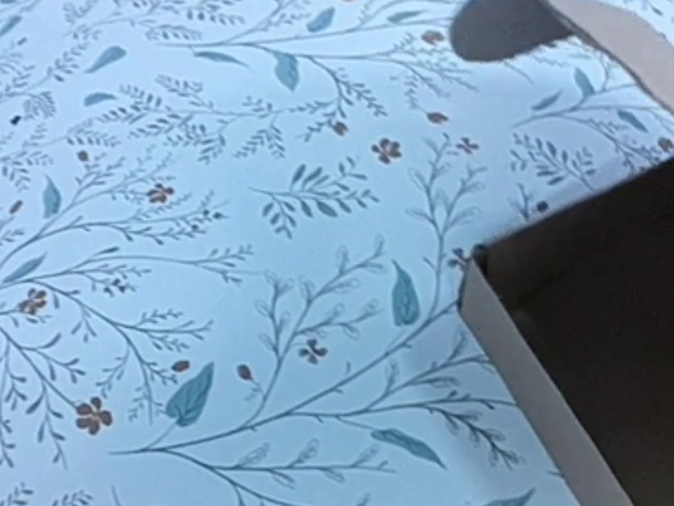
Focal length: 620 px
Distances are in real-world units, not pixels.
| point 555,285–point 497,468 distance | 10 cm. |
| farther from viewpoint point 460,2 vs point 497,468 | Point 460,2. |
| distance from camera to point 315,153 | 35 cm. |
